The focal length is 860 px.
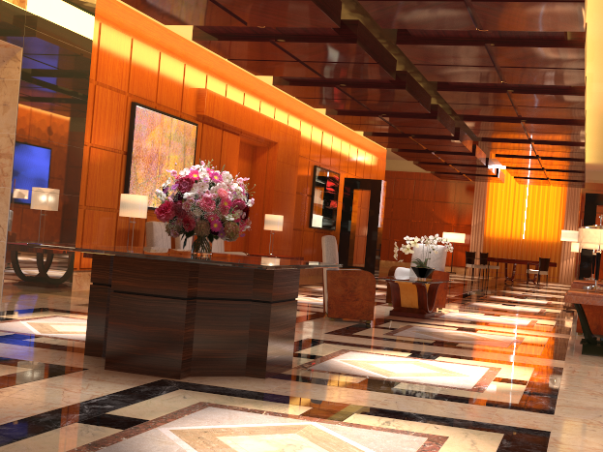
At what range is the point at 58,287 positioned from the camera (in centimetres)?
1063

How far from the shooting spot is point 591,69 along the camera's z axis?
14.4 meters

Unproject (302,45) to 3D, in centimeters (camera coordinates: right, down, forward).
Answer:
(2, -223, 1068)

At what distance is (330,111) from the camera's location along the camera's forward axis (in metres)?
16.4

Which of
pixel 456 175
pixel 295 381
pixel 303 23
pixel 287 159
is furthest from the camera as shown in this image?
pixel 456 175

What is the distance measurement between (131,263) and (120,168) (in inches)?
266

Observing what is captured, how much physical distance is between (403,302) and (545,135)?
22.8ft

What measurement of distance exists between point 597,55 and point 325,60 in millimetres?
4839

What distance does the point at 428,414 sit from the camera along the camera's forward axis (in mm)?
4721

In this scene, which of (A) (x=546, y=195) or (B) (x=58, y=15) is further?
(A) (x=546, y=195)

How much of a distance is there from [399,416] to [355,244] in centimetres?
1932

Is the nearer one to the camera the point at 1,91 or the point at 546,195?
the point at 1,91

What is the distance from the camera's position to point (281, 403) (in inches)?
187

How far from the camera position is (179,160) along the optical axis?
43.9 ft

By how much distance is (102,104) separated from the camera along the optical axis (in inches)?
446

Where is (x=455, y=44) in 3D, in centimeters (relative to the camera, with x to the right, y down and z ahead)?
(179, -211, 989)

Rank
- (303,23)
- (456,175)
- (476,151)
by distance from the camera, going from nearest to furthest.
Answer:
(303,23)
(476,151)
(456,175)

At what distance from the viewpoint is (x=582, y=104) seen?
12.8m

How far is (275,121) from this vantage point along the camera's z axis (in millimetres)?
16869

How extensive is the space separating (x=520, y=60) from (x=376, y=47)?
6.28 ft

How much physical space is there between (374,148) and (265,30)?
48.8 feet

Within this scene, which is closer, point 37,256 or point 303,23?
point 303,23

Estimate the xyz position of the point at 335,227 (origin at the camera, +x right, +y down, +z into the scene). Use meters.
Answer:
(0.86, 0.05, 21.65)
